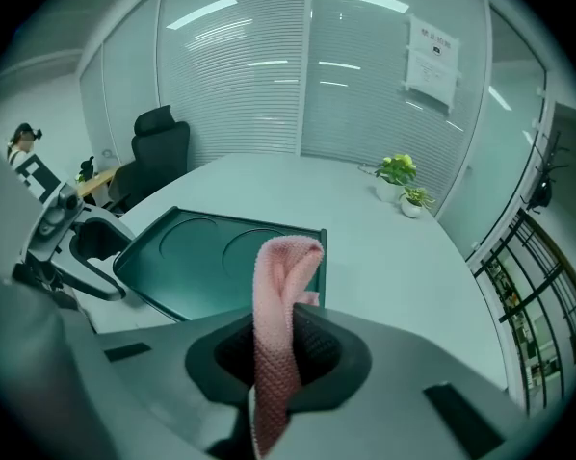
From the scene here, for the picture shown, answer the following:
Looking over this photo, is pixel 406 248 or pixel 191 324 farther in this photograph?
pixel 406 248

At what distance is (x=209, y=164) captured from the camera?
0.636 metres

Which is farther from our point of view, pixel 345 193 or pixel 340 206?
pixel 345 193

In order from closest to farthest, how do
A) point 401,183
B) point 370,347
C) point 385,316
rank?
point 370,347 < point 385,316 < point 401,183

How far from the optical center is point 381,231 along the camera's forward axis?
293 millimetres

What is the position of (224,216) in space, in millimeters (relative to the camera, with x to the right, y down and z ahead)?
(-87, -19, 191)

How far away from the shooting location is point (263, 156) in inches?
29.43

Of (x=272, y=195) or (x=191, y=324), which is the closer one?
(x=191, y=324)

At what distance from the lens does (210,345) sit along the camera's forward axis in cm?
4.3

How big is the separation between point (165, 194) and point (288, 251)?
513mm

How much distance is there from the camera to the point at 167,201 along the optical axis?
352 millimetres

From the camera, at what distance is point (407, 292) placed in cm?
18.2

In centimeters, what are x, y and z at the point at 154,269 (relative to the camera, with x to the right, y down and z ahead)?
(-14.6, 4.4, 12.2)

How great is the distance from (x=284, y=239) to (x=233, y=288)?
6.9 cm

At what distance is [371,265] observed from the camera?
8.78 inches

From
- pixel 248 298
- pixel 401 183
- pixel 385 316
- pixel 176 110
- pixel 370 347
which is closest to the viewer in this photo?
pixel 370 347

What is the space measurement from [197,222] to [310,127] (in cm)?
78.5

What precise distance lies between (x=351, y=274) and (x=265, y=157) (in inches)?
28.74

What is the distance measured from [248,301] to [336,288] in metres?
0.129

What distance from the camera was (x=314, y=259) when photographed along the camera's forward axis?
0.333ft

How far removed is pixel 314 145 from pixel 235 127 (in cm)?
48.4

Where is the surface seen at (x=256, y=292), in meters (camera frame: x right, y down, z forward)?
(-0.019, 0.038, 0.084)

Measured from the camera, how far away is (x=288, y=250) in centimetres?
10.0
